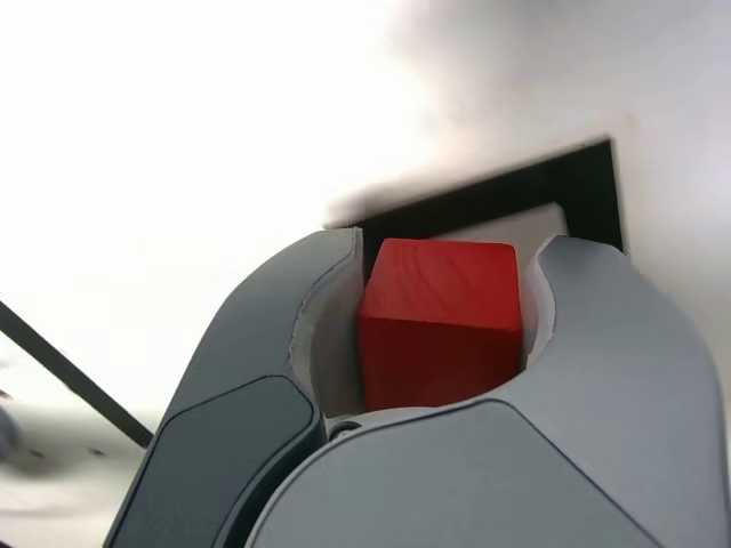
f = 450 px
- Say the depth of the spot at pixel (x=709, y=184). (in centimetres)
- 13.7 cm
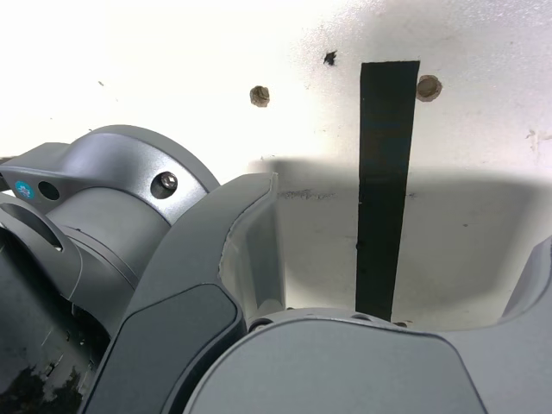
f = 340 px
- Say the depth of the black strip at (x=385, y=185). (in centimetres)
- 14.7 cm
